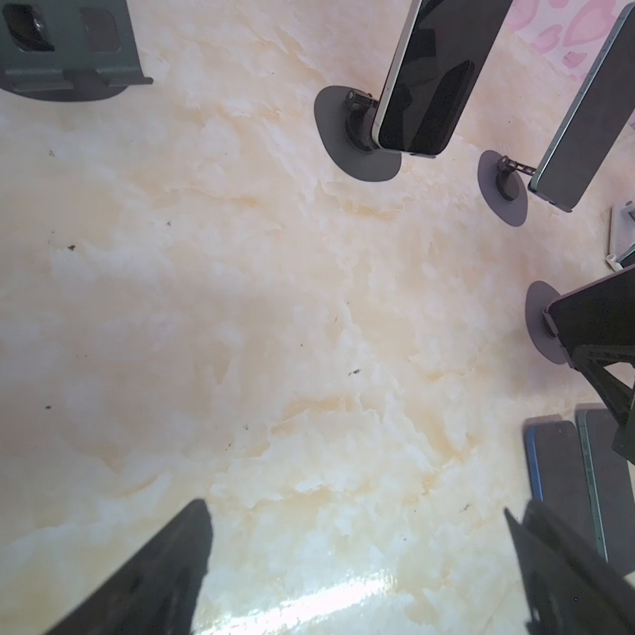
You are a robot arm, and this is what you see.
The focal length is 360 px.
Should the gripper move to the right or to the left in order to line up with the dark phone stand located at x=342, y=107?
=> Left.
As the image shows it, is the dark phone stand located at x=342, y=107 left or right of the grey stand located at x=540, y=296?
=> Left.
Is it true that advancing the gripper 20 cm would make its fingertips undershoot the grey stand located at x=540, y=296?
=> Yep.
